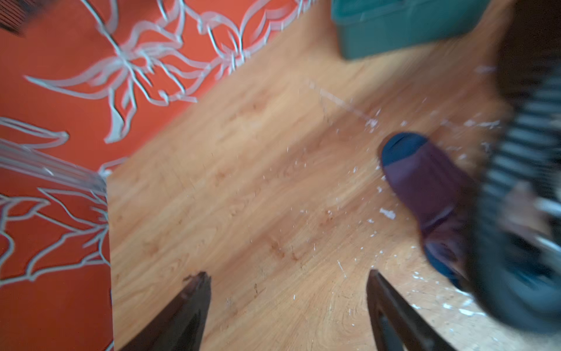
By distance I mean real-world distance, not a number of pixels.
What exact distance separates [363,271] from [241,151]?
28.6 centimetres

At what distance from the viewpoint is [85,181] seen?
518mm

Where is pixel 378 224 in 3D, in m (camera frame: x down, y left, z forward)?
(0.070, -0.126, 0.265)

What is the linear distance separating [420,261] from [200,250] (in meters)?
0.331

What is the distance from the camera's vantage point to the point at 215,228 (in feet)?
1.155

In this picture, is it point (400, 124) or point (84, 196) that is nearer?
point (400, 124)

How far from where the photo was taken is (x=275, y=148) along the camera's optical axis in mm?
373

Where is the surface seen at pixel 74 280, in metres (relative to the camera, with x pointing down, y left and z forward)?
(0.208, 0.421, 0.391)

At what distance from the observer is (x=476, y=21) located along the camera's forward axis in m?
0.306

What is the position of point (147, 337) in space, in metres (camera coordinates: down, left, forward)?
(0.050, 0.044, 0.062)

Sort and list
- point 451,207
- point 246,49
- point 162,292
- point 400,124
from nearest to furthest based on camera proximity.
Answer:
point 451,207 < point 400,124 < point 162,292 < point 246,49

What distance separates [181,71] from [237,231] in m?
0.399

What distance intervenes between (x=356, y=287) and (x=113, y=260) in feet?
1.556

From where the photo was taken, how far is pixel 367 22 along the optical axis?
31.3cm

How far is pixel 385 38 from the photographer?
0.337 meters

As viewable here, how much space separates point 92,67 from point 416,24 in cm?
60.9

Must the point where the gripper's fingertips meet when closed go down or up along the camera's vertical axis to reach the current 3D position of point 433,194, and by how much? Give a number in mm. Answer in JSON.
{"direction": "up", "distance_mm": 21}

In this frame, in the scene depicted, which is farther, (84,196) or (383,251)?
(84,196)

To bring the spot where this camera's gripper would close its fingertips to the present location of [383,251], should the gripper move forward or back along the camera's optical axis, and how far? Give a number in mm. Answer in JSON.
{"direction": "forward", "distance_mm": 157}

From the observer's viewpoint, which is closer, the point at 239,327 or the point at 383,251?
the point at 383,251

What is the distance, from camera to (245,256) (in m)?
0.313

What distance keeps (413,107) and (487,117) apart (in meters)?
0.088

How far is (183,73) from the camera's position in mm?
490

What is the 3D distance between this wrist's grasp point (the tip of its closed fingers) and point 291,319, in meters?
0.212

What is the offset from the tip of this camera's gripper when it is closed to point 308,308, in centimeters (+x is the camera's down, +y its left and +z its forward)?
(11.9, -3.2, 16.3)

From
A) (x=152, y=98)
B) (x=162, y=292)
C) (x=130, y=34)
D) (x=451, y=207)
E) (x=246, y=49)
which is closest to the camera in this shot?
(x=451, y=207)

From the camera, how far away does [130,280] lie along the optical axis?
37.2cm
